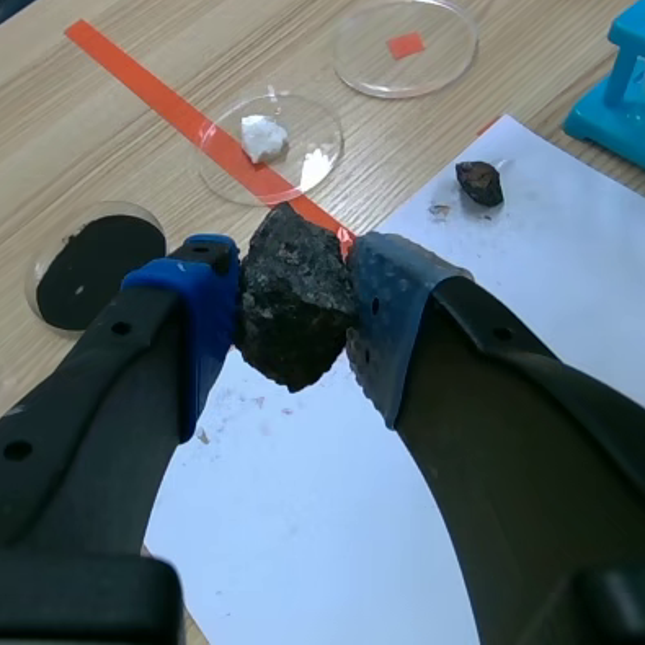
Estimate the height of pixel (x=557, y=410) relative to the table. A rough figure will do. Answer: approx. 218 millimetres
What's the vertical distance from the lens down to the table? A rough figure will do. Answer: approx. 301 millimetres
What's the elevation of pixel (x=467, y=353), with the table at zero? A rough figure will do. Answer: approx. 206 millimetres
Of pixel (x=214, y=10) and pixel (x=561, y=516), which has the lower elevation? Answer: pixel (x=214, y=10)
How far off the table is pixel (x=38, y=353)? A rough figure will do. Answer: approx. 0 millimetres
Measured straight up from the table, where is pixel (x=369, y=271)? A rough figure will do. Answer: approx. 197 millimetres
